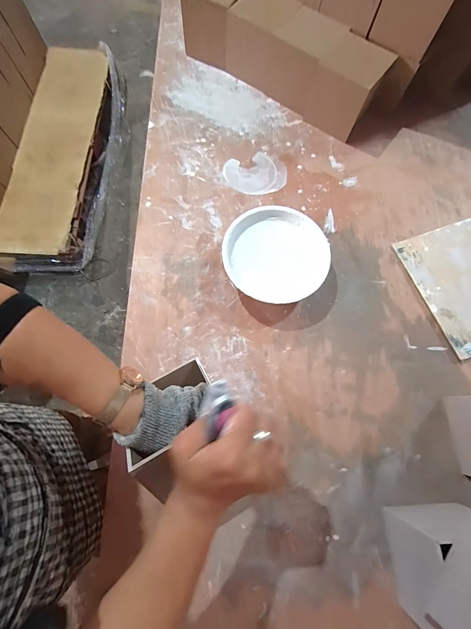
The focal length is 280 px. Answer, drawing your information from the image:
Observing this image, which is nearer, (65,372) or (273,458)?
(273,458)

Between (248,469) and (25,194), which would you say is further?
(25,194)

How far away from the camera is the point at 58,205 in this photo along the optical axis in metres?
1.242

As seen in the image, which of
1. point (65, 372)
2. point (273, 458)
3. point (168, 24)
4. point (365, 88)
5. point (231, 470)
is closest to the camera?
point (231, 470)

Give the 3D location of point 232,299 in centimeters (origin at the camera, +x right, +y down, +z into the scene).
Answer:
(-0.6, -2.6, 49.5)

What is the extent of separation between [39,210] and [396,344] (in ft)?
4.762

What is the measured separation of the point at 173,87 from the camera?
64.4 cm

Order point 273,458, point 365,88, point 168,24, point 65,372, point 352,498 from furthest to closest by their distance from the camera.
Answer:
1. point 168,24
2. point 365,88
3. point 352,498
4. point 65,372
5. point 273,458

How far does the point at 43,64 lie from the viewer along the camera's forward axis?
151.2 cm

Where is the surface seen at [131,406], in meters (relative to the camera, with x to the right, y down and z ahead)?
(-0.110, 0.097, 0.298)

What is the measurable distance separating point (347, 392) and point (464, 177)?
513mm

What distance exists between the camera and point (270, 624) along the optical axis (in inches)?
14.36

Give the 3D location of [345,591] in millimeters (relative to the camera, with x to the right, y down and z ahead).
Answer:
(147, 371, 382)

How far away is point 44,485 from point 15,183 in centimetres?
142.1

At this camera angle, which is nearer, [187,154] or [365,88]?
[365,88]

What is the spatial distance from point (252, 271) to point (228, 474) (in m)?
0.314

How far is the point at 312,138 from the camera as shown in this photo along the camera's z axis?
61.2cm

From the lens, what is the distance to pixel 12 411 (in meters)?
0.494

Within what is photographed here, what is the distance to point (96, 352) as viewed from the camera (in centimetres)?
29.5

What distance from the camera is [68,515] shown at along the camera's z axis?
0.449m

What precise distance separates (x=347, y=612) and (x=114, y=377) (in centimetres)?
43.7

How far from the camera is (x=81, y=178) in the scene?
130.3 centimetres

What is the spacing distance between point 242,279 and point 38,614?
410 mm
